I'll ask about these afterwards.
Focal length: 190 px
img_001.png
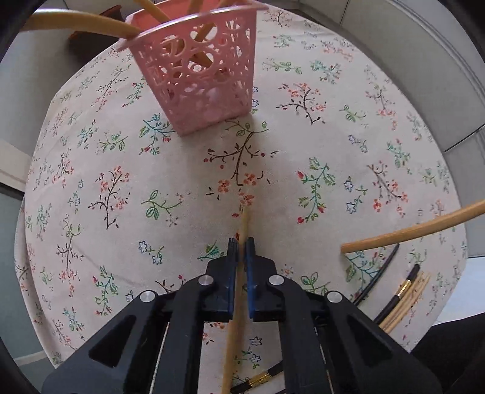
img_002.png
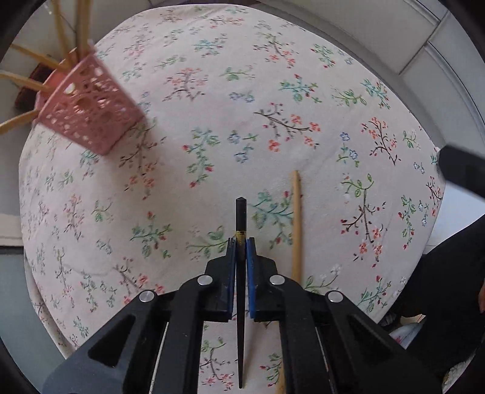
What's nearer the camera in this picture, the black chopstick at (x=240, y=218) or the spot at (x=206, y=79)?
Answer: the black chopstick at (x=240, y=218)
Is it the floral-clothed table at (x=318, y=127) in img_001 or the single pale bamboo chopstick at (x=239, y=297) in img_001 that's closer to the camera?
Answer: the single pale bamboo chopstick
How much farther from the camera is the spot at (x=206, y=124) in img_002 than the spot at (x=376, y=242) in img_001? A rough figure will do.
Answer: 0.06 metres
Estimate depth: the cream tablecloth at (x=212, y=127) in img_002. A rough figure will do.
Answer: 0.15 metres
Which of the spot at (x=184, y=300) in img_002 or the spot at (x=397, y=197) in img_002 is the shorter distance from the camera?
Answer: the spot at (x=184, y=300) in img_002
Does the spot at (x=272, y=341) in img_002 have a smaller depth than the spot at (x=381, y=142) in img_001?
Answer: yes
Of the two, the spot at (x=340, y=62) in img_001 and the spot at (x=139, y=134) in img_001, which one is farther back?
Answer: the spot at (x=340, y=62) in img_001
